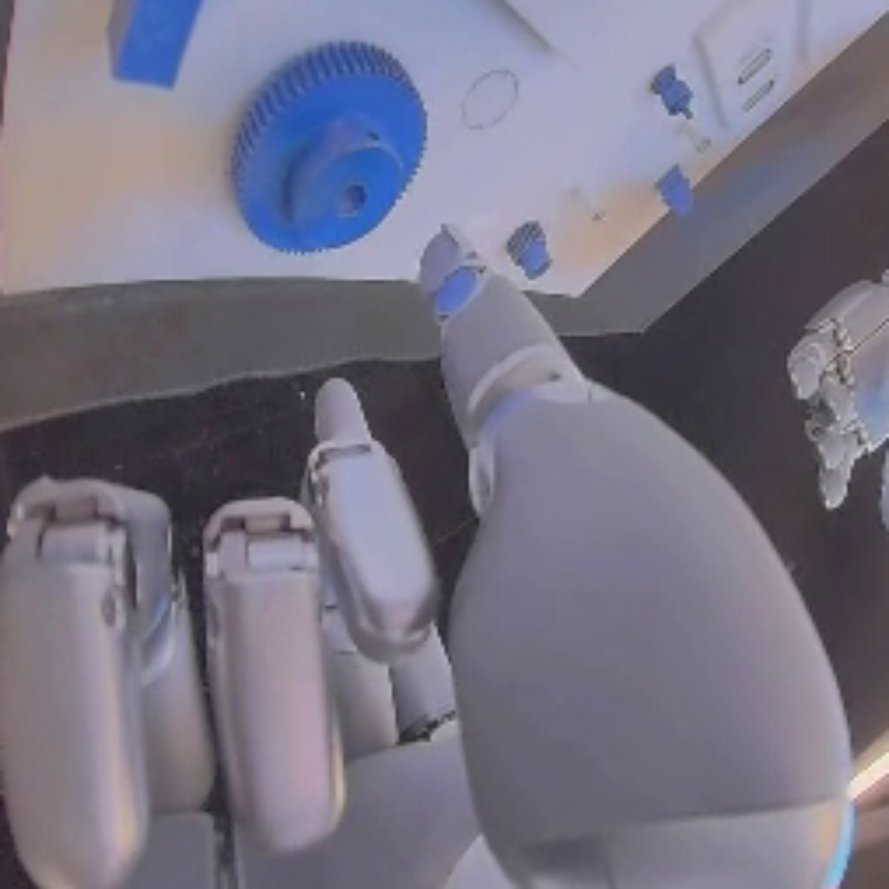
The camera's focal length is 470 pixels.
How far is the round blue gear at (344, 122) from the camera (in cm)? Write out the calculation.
Actual span ≈ 5.9 cm
Opposite edges: (266, 239), (389, 56)
Apparent span = sqrt((389 - 266)^2 + (239 - 56)^2) = 220 px
Distance from the camera = focal length * actual span / apparent span = 470 * 5.9 / 220 = 12.6 cm
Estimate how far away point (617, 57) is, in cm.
16.9
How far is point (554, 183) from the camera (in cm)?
23.4
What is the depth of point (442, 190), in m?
0.191
